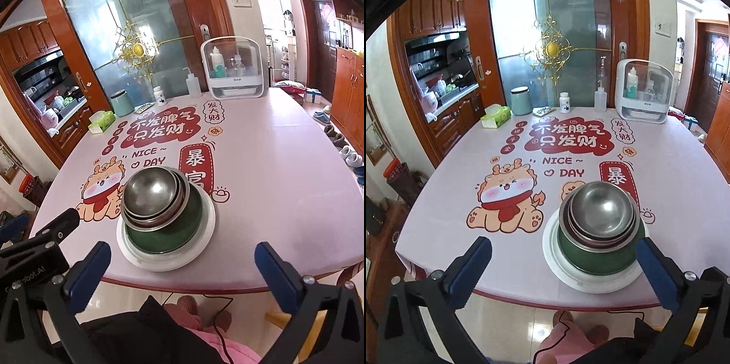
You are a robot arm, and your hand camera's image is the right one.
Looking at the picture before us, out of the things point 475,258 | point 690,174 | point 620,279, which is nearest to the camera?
point 475,258

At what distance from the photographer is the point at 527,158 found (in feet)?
1.871

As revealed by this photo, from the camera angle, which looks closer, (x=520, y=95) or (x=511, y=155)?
(x=511, y=155)

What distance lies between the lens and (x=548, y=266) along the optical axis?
31.3 centimetres

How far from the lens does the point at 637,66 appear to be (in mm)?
549

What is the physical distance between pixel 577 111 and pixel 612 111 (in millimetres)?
179

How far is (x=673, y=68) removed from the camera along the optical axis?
0.572m

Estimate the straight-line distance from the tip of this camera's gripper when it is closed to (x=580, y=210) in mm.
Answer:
165

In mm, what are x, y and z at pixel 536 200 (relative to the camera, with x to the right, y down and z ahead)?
(-29, 47, 438)

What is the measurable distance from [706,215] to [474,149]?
84.8 centimetres

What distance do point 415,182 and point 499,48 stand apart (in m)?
1.354

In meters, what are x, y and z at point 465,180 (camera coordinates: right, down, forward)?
(-0.279, -0.008, 0.535)

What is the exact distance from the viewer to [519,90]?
2.519 feet

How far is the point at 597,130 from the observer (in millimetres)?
659

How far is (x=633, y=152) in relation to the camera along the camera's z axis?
0.537 metres

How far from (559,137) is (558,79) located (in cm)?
40.9

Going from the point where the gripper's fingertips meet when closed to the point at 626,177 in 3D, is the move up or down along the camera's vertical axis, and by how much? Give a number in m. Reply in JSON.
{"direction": "up", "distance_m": 0.057}

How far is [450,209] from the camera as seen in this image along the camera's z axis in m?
0.449

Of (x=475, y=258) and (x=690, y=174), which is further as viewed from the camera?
(x=690, y=174)

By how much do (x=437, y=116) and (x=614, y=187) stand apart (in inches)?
65.29

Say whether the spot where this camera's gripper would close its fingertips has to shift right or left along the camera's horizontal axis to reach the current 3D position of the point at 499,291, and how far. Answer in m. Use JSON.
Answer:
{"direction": "left", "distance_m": 0.112}

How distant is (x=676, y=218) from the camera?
0.338 m

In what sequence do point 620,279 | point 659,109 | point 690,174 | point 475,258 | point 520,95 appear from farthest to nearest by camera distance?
point 520,95 > point 659,109 > point 690,174 > point 620,279 > point 475,258

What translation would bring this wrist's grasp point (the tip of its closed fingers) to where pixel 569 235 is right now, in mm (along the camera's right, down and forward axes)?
(26, 50, 154)

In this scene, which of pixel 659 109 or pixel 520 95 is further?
pixel 520 95

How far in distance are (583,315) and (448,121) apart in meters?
1.982

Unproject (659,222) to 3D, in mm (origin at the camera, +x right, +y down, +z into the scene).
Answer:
(266, 94, 343)
